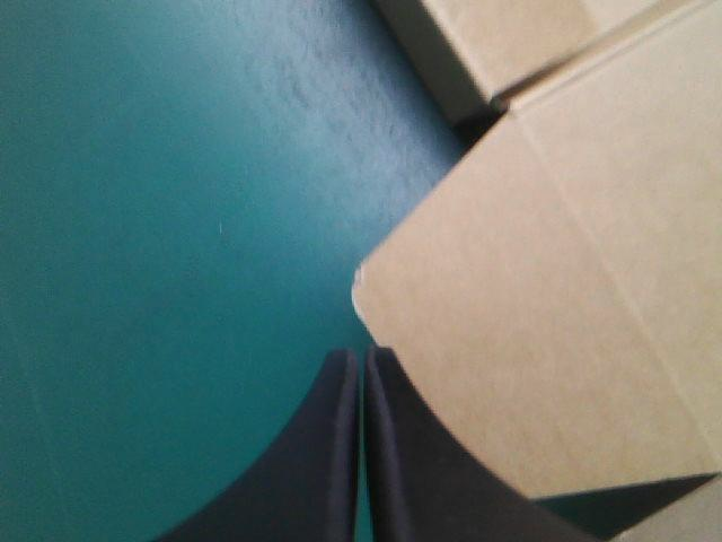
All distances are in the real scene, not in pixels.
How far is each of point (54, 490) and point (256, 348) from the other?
0.134m

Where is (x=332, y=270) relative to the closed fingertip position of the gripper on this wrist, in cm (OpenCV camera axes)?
(-1.5, -1.6, 18.6)

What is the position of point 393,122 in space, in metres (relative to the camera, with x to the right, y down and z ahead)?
(0.020, -0.067, 0.310)

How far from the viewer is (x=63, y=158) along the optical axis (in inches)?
12.70

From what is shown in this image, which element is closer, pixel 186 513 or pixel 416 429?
pixel 416 429

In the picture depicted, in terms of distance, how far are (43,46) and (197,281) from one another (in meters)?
0.168

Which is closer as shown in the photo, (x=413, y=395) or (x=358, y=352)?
(x=413, y=395)

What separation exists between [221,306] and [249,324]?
19 mm

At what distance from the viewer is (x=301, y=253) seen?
12.12 inches

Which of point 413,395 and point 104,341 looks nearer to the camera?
point 413,395

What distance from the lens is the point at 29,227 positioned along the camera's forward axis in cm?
32.0

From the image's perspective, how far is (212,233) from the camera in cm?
31.3

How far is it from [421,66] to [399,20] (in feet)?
0.087

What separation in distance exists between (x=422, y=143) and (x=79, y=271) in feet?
0.672

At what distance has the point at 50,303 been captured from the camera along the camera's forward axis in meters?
0.315

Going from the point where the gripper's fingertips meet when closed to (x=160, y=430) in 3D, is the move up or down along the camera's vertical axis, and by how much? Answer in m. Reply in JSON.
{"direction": "down", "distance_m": 0.070}

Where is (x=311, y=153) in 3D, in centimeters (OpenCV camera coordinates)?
(-2.5, -5.0, 31.2)

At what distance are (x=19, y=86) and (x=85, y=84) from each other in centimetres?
4.0

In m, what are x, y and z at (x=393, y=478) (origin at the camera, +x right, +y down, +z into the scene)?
(0.005, 0.030, 0.072)

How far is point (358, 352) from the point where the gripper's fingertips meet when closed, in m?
0.183

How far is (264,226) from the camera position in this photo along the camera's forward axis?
0.311 meters

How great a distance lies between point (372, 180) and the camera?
12.14 inches

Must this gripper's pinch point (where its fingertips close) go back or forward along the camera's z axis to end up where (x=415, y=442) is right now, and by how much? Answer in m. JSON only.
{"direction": "back", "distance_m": 0.040}

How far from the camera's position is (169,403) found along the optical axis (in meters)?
0.306

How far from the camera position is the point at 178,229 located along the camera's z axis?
31.5 centimetres
